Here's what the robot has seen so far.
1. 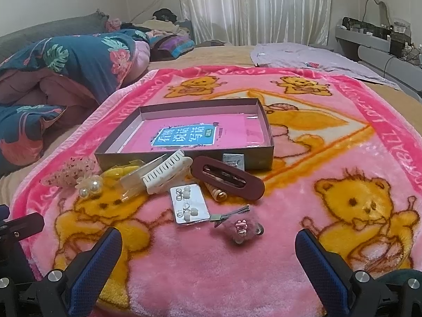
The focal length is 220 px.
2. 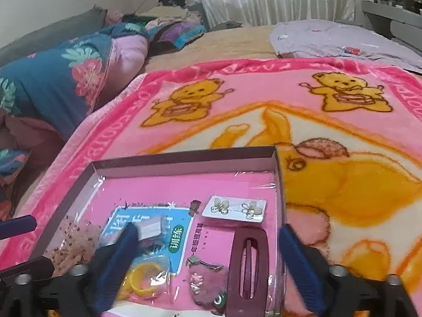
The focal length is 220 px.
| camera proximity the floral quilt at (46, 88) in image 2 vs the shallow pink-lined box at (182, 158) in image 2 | The shallow pink-lined box |
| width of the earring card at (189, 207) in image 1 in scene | 4.1 cm |
